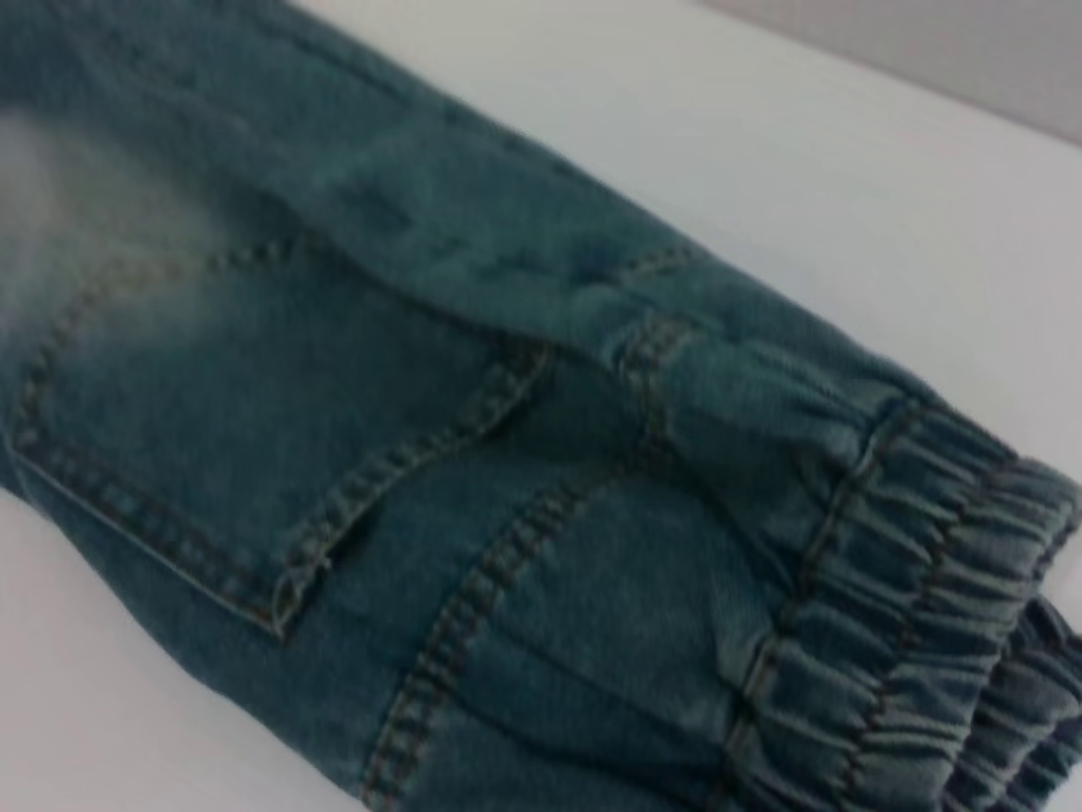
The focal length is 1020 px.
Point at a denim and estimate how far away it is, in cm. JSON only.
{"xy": [626, 486], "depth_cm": 24.9}
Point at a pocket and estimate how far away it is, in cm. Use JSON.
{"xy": [227, 405], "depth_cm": 27.9}
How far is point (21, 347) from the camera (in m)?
0.298
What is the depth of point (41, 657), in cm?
27.9
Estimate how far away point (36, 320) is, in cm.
30.3
